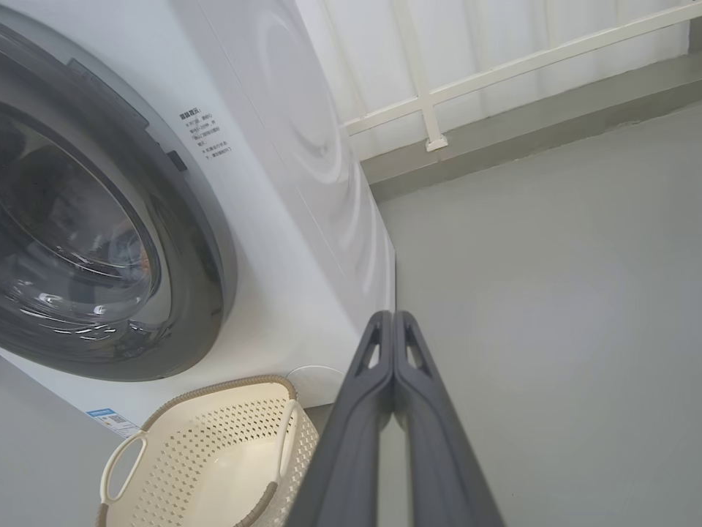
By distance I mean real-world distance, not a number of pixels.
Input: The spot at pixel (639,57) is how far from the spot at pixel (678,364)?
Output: 47.1 inches.
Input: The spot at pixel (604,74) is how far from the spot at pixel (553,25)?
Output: 11.4 inches.
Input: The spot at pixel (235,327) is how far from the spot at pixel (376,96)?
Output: 39.7 inches.
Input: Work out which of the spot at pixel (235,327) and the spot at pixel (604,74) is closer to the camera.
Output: The spot at pixel (235,327).
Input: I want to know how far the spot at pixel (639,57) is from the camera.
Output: 45.2 inches.
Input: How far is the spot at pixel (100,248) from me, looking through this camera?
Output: 23.4 inches.
